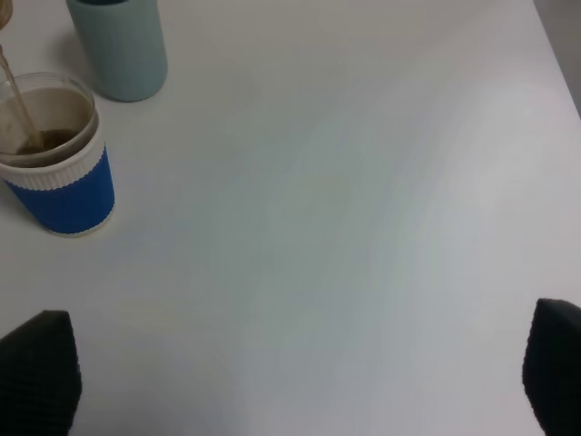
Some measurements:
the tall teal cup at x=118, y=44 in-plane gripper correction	Left by 129 millimeters, up by 39 millimeters.
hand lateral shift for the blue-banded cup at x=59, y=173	Left by 135 millimeters.
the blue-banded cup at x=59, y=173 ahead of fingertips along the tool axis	203 millimeters.
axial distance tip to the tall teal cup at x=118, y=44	328 millimeters.
